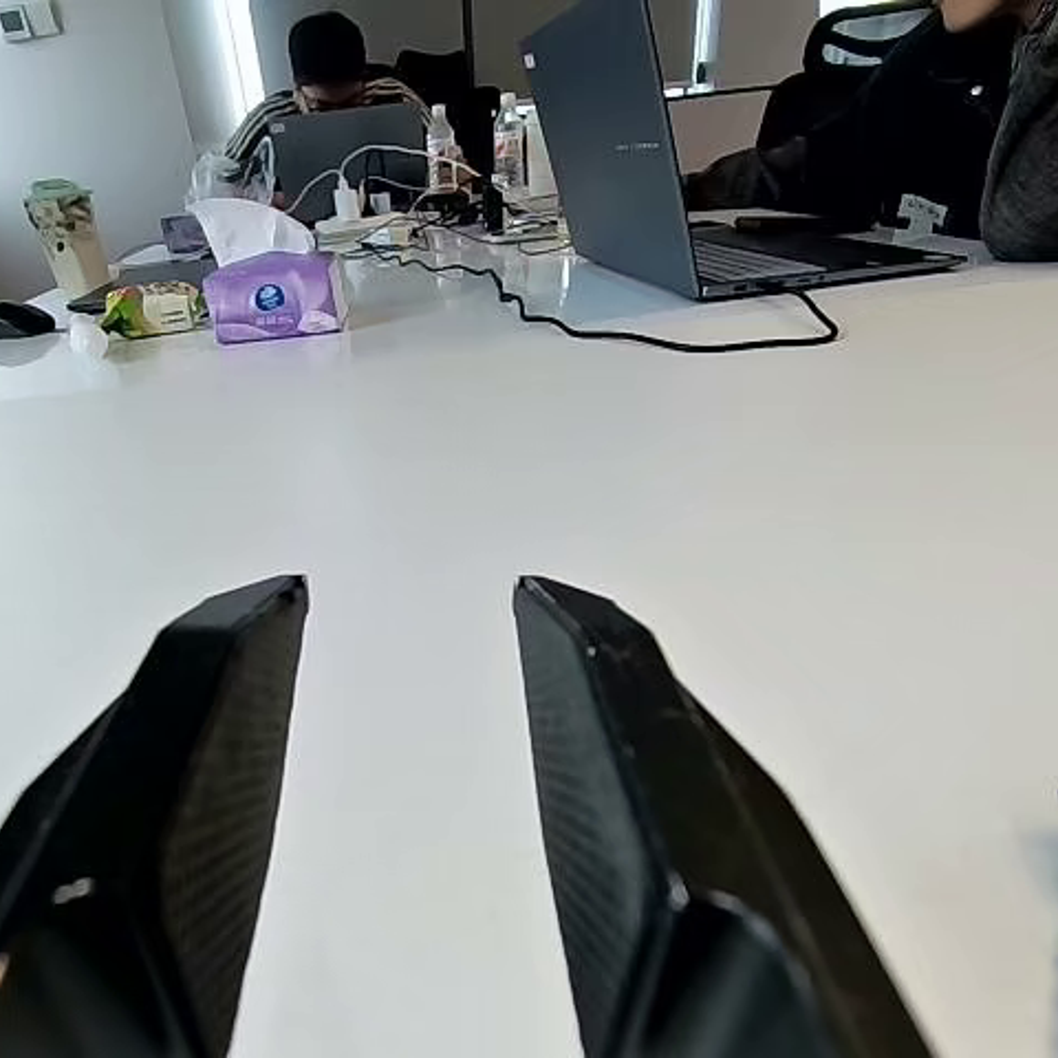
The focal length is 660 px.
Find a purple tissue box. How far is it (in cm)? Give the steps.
Location: (272, 296)
Opposite edges: (208, 302), (339, 288)
Size in the image = √((339 - 208)² + (302 - 288)²) = 132 px
Real size ≈ 12.7 cm
Depth = focal length × real size / size in the image = 660 × 12.7 / 132 = 63.5 cm
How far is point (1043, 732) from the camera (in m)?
0.173
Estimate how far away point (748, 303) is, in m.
0.569
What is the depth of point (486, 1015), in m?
0.131
